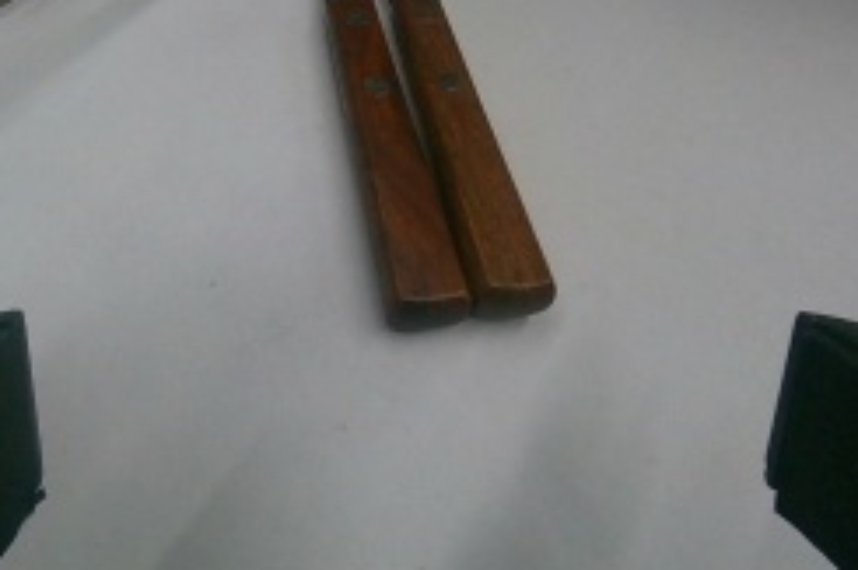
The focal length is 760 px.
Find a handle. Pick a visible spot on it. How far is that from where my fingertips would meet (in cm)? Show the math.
Where the fingertips would meet: pixel (397, 336), depth ≈ 11.4 cm
Handle: pixel (509, 278), depth ≈ 14.5 cm
Forward = object depth - fingertip depth = 14.5 - 11.4 = 3.1 cm
Right of the fingertips ≈ 2.4 cm
Down from the fingertips ≈ -0.9 cm
Straight-line distance = √(forward² + right² + down²) = √(3.1² + 2.4² + (-0.9)²) = 4.0 cm
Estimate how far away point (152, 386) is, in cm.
13.9
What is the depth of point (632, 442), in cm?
14.1
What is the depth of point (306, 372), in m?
0.144
